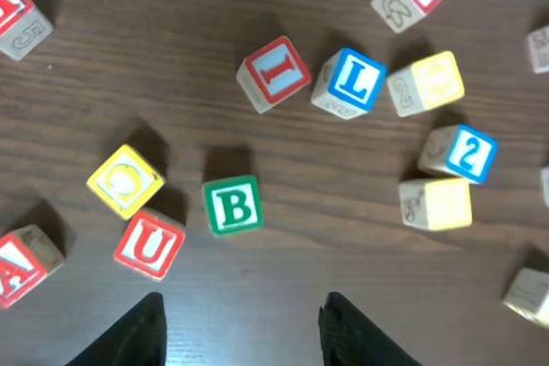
the skewed yellow cube located at (126, 181) how wide
Use inches. Reply in plain English.
Roughly 1.2 inches.
Please tell me the depth of the red-lettered cube located at (21, 259) as seen from the camera. Use inches. Reply in plain English.
Somewhere near 7.3 inches.
If you measured straight from the skewed yellow cube located at (126, 181) to the red-lettered cube located at (21, 259) with a ruler, what would you get? Use inches. Reply in plain English.
The distance is about 2.7 inches.
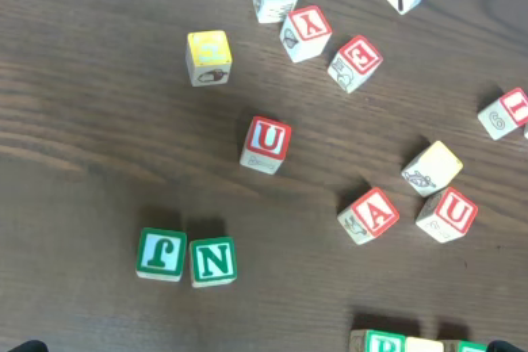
the red-lettered cube located at (371, 215) how wide
Use inches. Reply in plain English.
Roughly 1.6 inches.
Please tell me the depth of the red-lettered cube located at (371, 215) as seen from the camera. Use inches. Reply in plain English.
Somewhere near 13.1 inches.
If you measured straight from the skewed yellow cube located at (209, 53) to the red-lettered cube located at (371, 215) with a ruler, what would you get? Use inches. Reply in plain English.
The distance is about 7.0 inches.
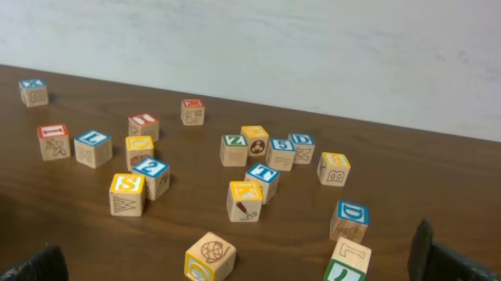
Please tell me the depth of the skewed yellow cube located at (126, 193) as seen from the camera. Use inches. Reply in plain English.
Somewhere near 12.7 inches.
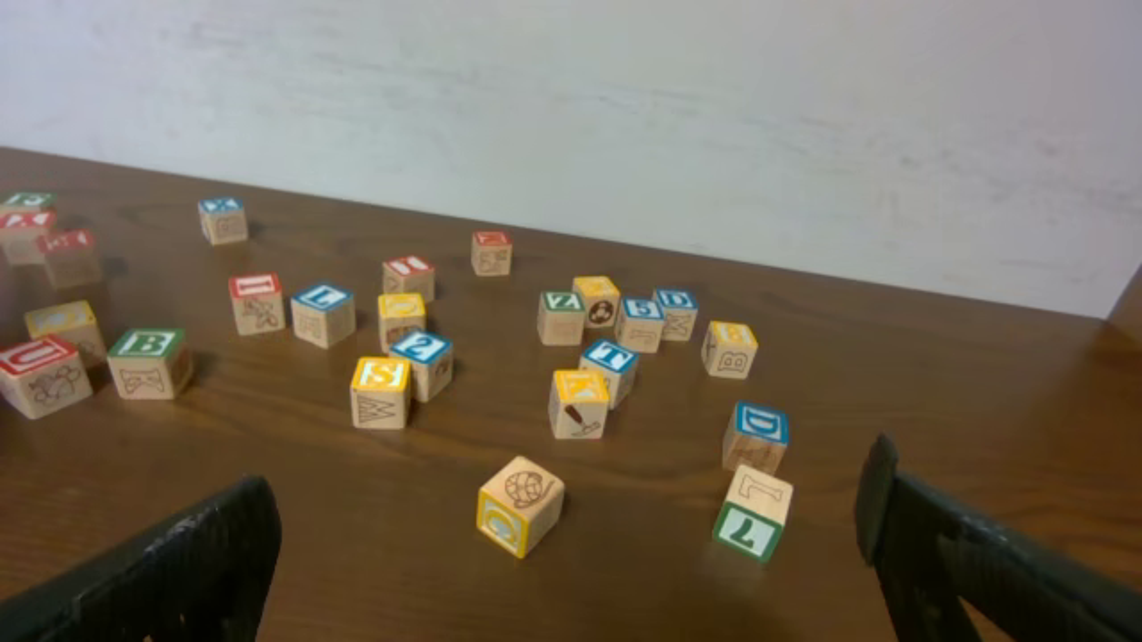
Please tell me the depth of the skewed yellow cube located at (521, 493) as seen from the camera. Use inches. Reply in plain English.
Somewhere near 10.7 inches.
